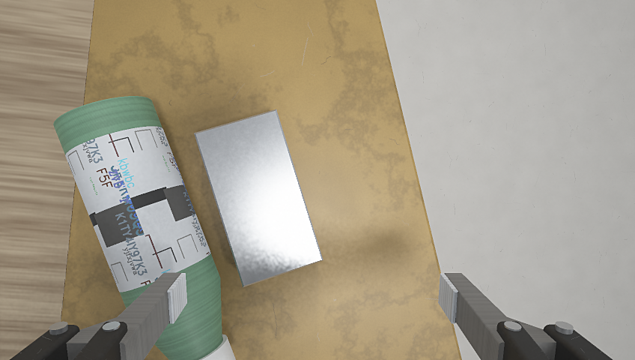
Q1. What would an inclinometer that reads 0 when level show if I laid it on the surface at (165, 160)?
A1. 69°.

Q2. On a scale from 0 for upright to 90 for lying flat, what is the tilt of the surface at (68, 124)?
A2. 64°.

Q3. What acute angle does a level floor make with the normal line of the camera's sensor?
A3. 84°.

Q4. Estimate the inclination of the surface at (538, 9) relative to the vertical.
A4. 90°.

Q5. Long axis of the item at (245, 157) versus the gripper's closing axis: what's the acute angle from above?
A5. 72°.

